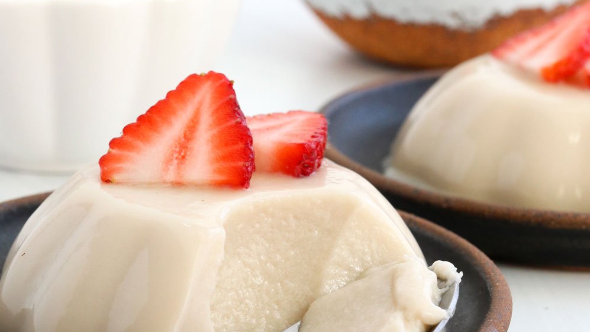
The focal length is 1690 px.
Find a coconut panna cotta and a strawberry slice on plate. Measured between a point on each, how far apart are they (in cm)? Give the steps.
Coconut panna cotta: pixel (194, 250), depth ~ 32.3 cm
Strawberry slice on plate: pixel (186, 139), depth ~ 34.1 cm
Offset across the image ~ 2.3 cm
Depth offset = 34.1 - 32.3 = 1.8 cm
Total distance = sqrt(offset across the image**2 + depth offset**2) = sqrt(2.3**2 + 1.8**2) = 2.9 cm
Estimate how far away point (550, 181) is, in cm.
41.0
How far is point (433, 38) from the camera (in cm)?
53.5
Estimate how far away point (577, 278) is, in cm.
39.5
